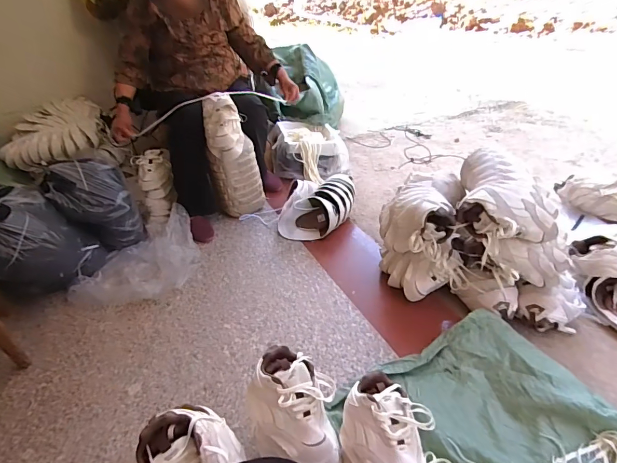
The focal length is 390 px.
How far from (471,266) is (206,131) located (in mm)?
954

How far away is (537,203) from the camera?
0.957 m

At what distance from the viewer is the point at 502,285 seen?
104.5 centimetres

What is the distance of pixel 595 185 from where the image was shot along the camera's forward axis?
151.0cm

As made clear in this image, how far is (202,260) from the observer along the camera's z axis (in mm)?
1350

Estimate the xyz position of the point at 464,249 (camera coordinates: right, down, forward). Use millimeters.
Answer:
(425, 50, 1091)

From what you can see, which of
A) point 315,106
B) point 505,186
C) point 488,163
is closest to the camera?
point 505,186

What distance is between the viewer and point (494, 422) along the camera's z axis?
83.2 cm

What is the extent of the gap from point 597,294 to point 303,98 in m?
1.426

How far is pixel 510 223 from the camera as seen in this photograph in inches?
37.01

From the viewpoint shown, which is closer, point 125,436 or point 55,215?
point 125,436

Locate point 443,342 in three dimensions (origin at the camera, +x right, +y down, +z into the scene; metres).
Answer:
(0.330, 0.273, 0.976)

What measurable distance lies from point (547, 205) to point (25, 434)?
4.404ft

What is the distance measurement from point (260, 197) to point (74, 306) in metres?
0.743

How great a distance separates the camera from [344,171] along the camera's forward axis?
71.66 inches

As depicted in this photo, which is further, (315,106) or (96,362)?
(315,106)

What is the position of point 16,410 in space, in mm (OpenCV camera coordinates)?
(-700, 429, 910)

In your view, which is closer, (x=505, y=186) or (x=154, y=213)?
(x=505, y=186)

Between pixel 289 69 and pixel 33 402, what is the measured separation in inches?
75.59

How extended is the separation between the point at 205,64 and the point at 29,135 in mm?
739

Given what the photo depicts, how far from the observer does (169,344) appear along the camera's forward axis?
3.483 ft

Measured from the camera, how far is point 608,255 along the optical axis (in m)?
1.128

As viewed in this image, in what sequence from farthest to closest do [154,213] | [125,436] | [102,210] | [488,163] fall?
[154,213]
[102,210]
[488,163]
[125,436]
